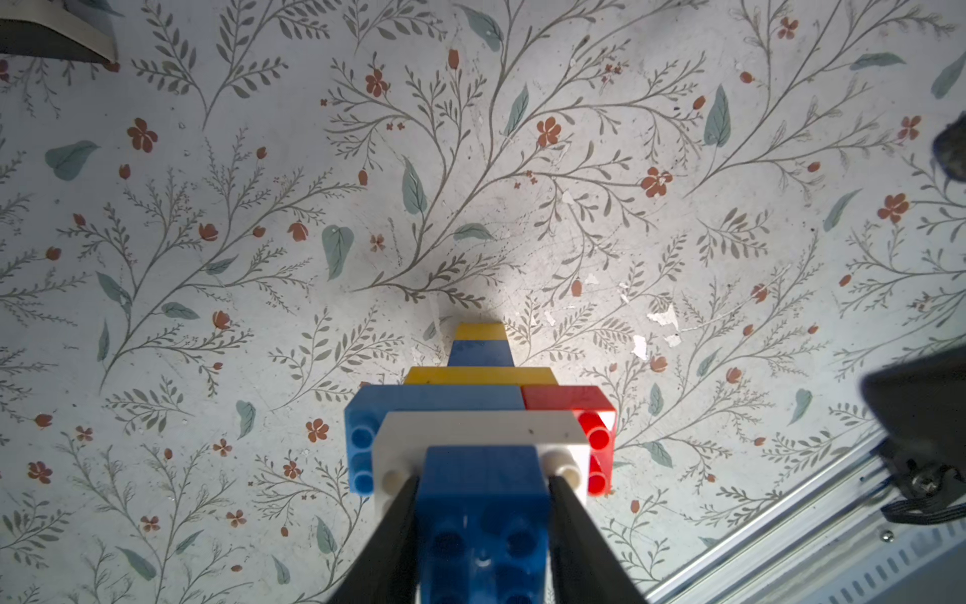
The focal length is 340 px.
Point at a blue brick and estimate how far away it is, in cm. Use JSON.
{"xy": [481, 498], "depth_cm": 7.5}
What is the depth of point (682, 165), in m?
0.22
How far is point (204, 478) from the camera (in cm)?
24.5
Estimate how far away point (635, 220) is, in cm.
22.1
